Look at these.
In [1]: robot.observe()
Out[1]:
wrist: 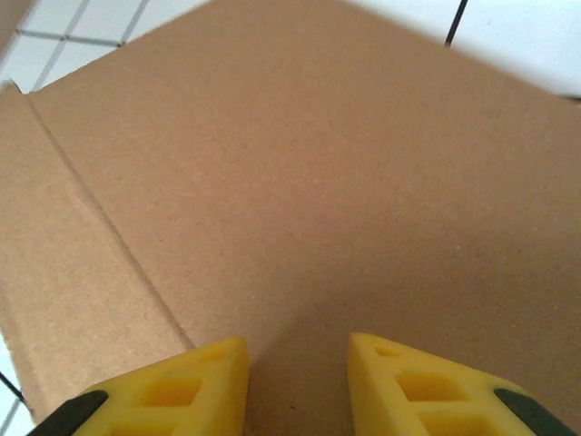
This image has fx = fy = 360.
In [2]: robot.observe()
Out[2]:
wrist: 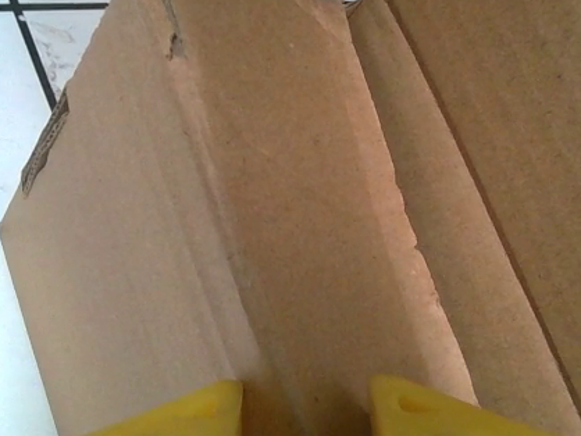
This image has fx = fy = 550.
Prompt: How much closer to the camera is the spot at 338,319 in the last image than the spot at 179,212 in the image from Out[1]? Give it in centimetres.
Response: 4.2 centimeters

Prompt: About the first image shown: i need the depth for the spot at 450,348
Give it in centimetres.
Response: 9.8 centimeters

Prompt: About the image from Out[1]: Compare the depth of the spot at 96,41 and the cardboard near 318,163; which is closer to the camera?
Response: The cardboard near 318,163

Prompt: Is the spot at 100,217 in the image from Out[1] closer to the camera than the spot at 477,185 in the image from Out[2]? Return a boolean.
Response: False

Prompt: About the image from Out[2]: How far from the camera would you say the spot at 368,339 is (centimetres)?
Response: 9.2 centimeters

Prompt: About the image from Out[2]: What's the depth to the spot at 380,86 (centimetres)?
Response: 11.3 centimeters

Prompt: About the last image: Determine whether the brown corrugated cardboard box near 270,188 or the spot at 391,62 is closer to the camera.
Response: The brown corrugated cardboard box near 270,188

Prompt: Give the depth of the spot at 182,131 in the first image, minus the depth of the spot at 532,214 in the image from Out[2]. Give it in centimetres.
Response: 5.3 centimeters

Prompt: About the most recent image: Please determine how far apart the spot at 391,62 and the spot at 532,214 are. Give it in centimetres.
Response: 4.1 centimeters

